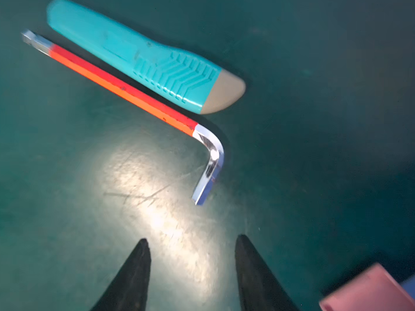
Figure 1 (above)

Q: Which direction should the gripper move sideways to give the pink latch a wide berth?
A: left
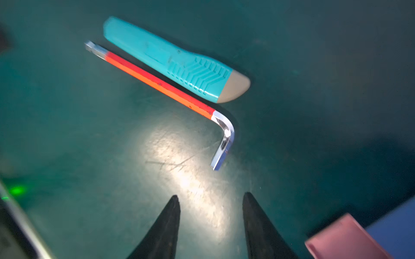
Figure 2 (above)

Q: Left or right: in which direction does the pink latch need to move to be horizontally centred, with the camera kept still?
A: left
